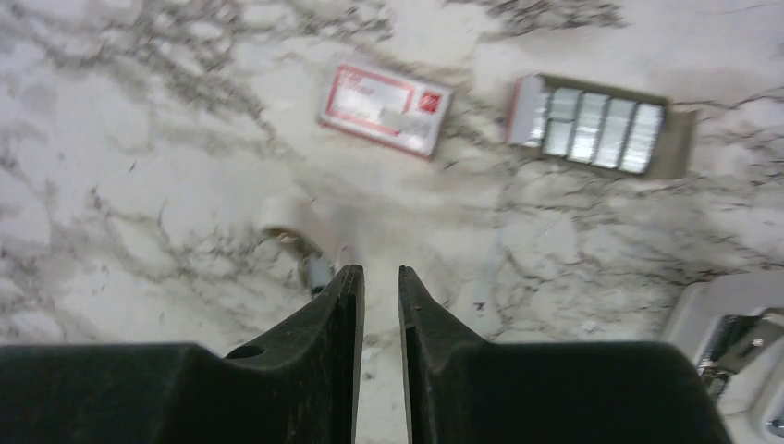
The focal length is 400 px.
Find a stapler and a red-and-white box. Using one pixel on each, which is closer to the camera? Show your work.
Stapler: pixel (725, 324), depth ≈ 18.6 cm
Red-and-white box: pixel (382, 105), depth ≈ 21.5 cm
Depths: 18.6 < 21.5
Closer: stapler
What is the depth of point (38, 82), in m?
0.266
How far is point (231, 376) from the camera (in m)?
0.042
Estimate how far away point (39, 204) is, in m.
0.279
